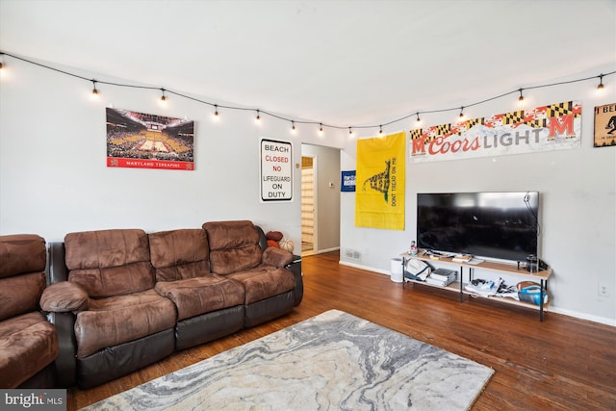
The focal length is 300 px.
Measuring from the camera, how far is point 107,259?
2.66m

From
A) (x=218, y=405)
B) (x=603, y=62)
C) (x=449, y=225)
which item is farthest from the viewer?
(x=449, y=225)

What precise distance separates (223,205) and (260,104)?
56.4 inches

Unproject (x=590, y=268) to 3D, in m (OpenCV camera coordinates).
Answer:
(2.89, 0.64, 3.04)

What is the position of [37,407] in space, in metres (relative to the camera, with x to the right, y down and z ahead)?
(-1.49, 1.11, 1.63)

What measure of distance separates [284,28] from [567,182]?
3.25 metres

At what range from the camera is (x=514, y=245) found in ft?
10.8

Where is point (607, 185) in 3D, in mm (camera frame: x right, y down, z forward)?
(2946, -199, 2916)

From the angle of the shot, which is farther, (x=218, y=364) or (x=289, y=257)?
(x=289, y=257)

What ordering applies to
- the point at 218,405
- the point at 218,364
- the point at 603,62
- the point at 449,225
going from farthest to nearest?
the point at 449,225 > the point at 603,62 > the point at 218,364 > the point at 218,405

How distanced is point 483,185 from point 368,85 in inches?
75.6

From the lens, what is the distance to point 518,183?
3.45 meters

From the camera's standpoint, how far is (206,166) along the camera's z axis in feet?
11.9

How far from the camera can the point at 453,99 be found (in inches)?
150

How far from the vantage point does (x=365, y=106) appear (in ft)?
13.4

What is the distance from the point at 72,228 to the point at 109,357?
1386mm

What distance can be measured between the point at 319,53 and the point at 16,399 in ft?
9.81

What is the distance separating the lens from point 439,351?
2426 millimetres

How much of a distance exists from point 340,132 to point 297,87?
2.00 m

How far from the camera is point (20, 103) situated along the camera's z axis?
2527 mm

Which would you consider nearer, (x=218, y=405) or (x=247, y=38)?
(x=218, y=405)

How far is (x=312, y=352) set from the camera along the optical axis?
2416 millimetres

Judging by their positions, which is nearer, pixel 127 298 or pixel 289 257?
pixel 127 298
